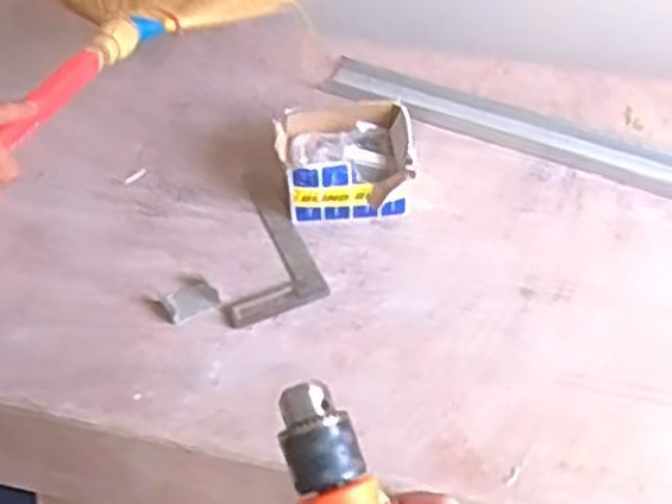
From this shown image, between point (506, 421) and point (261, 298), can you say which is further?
point (261, 298)

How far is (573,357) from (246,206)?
378mm

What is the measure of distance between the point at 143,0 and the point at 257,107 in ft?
0.67

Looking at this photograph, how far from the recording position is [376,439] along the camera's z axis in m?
0.80

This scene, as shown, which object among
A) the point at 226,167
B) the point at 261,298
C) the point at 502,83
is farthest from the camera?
the point at 502,83

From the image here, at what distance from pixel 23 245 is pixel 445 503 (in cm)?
65.0

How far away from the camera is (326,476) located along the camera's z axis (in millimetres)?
384

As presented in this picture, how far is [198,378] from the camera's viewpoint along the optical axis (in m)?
0.84

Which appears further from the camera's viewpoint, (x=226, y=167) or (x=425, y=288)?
(x=226, y=167)

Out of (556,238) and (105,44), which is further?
(556,238)

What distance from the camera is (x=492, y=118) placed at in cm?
103.1

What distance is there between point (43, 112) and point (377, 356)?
374mm

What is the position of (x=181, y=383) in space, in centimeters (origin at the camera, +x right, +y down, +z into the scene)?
(-14.5, 12.3, 83.6)

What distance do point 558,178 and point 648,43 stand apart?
1011 millimetres

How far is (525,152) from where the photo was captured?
100.7 cm

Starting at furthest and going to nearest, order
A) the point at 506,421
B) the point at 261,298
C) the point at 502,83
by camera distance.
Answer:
1. the point at 502,83
2. the point at 261,298
3. the point at 506,421

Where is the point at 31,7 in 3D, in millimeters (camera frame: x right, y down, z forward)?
(-392, -315, 1154)

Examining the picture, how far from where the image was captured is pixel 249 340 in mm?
859

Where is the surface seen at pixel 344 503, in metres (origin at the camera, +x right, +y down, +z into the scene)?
(0.004, 0.107, 0.378)

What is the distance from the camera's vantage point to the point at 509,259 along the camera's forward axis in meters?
0.92

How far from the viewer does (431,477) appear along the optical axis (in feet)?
2.52

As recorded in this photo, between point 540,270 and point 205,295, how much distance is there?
34.3 centimetres

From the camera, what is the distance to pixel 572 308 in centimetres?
87.3
